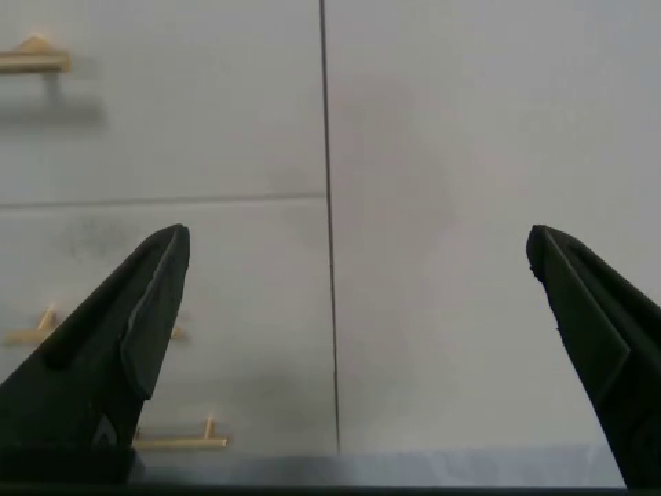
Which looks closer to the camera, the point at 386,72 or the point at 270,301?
the point at 386,72

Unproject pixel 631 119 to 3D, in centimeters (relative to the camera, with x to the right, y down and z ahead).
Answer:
(17.2, -7.4, 25.7)

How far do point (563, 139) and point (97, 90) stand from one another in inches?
10.27

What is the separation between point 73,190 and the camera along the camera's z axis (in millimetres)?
275

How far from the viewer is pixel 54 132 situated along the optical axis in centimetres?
24.7

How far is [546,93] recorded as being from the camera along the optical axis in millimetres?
243

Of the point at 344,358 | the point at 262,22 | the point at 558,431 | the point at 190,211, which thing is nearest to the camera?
the point at 262,22

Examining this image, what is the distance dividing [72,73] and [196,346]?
255mm

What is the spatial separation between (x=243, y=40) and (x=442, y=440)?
1.910 feet

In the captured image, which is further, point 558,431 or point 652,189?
point 558,431

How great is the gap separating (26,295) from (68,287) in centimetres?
3.7

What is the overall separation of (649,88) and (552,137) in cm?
5.2

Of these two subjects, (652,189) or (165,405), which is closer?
(652,189)

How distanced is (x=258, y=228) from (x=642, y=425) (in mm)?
252

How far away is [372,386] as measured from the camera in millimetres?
483

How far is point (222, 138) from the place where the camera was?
255 millimetres

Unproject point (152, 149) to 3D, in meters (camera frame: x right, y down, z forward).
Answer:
(-0.102, -0.057, 0.257)

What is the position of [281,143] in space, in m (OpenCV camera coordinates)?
(-0.028, -0.060, 0.259)

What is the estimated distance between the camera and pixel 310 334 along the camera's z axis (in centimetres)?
40.1

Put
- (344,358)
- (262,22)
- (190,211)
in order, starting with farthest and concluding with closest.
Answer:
(344,358)
(190,211)
(262,22)

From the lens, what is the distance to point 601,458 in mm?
658

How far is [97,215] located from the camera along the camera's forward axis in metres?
0.290

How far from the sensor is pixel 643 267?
1.180ft
